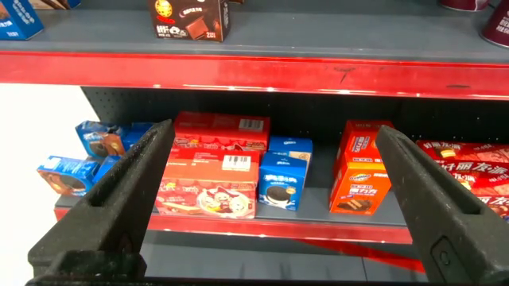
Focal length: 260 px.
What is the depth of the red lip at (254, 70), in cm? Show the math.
Physical span ≈ 3.9 cm
Endpoints: (253, 91), (255, 57)
Span in pixels = √((255 − 253)² + (91 − 57)²) = 34 px
Distance = focal length × physical span ÷ span in pixels = 260 × 3.9 ÷ 34 = 29.8 cm
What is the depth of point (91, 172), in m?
0.613
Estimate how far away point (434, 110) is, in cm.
69.4
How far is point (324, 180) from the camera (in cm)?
70.0
